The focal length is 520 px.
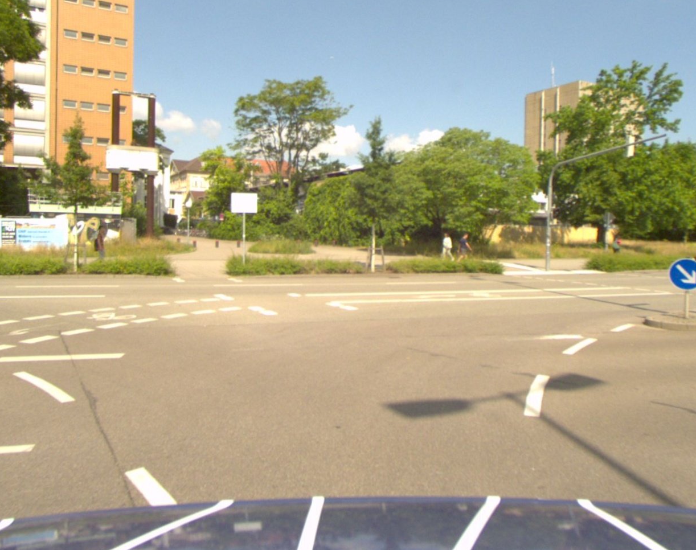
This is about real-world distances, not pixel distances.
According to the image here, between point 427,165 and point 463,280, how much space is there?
13.1 meters

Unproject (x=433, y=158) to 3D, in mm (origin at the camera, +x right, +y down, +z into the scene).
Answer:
(5162, -7192, 31843)

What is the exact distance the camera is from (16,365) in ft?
21.8

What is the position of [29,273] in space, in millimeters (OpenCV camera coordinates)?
(-11855, -50, 18595)

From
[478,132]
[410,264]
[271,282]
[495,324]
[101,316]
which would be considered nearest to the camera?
[495,324]

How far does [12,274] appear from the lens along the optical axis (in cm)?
1821

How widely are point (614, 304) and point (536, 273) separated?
11.5 metres

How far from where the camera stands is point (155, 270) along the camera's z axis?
19.6 m

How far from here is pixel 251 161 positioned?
5348cm

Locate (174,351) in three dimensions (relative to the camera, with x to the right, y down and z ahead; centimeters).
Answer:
(-259, 111, 759)

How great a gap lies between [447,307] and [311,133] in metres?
45.7

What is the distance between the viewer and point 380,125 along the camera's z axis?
22.1 metres

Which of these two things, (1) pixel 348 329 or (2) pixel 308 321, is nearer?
(1) pixel 348 329

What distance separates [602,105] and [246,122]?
3107 centimetres

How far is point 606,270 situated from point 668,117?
66.4 ft

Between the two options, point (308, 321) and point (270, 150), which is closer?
point (308, 321)

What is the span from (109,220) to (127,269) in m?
10.8

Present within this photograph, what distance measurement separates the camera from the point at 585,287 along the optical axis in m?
18.5

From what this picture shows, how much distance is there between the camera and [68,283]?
695 inches

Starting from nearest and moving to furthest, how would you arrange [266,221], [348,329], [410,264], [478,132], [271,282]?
[348,329]
[271,282]
[410,264]
[478,132]
[266,221]

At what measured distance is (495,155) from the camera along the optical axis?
29883 mm

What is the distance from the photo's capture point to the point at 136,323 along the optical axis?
10062mm

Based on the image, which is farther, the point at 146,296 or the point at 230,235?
the point at 230,235
